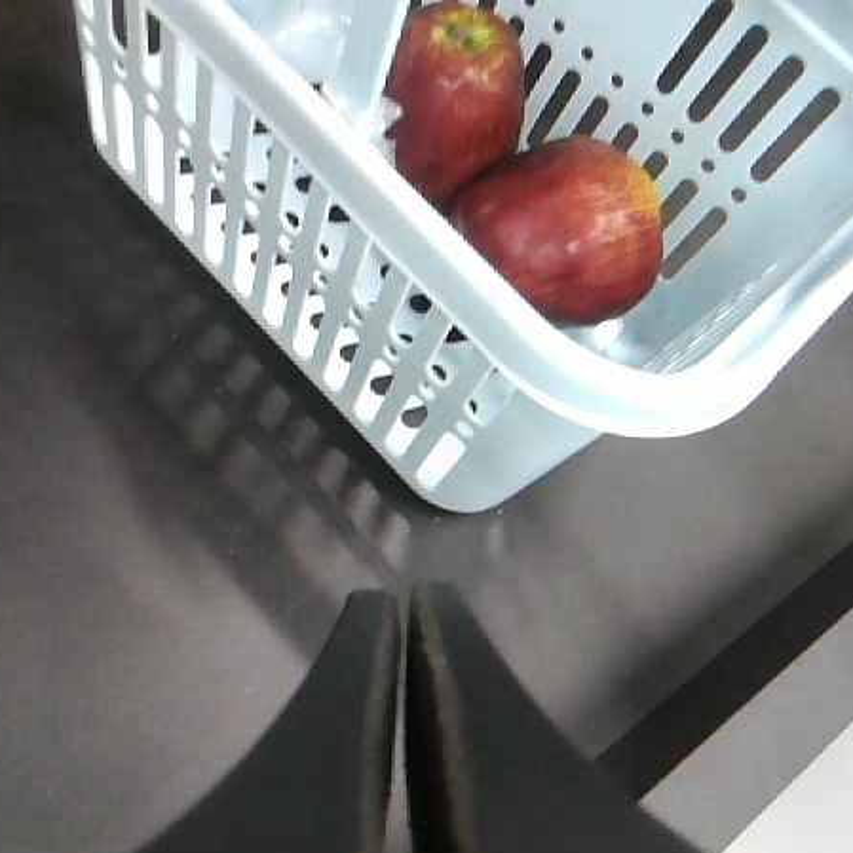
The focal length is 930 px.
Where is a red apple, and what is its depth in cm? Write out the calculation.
Location: (454, 84)
Edge pixels: (399, 102), (523, 102)
Span in the image = 523 − 399 = 124 px
Actual span ≈ 4.7 cm
Distance = focal length × actual span / span in the image = 930 × 4.7 / 124 = 35.2 cm
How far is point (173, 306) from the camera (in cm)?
36.1
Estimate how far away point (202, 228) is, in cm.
33.3
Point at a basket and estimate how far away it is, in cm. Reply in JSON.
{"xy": [796, 132], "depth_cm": 34.4}
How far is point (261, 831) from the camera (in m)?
0.067
